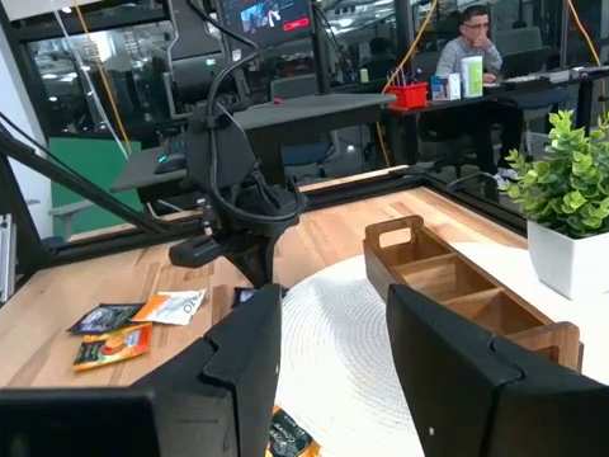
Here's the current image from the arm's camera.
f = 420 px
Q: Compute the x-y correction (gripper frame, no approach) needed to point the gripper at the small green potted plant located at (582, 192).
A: Shift 22.9 cm to the right and 3.9 cm down.
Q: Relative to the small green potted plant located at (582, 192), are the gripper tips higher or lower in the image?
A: The gripper tips are lower in the image.
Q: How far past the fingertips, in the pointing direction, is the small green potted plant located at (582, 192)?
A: Roughly 24.7 cm.
